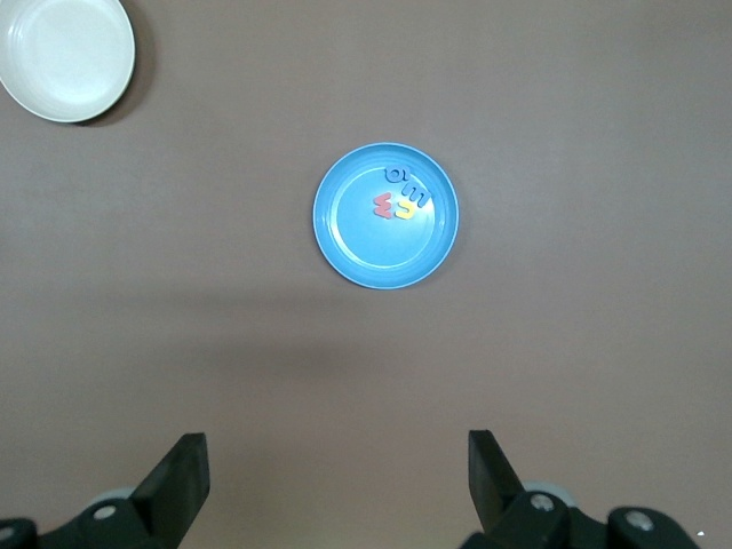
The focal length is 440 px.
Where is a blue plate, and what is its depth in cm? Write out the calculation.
Position in the image: (384, 211)
Endpoints: (313, 216), (458, 216)
Size in pixels = 458 - 313 = 145 px
Physical size ~ 19.6 cm
Depth = focal length * physical size / size in pixels = 440 * 19.6 / 145 = 59.5 cm
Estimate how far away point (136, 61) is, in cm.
61.3
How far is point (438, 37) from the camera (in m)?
0.60
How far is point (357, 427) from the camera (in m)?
0.65
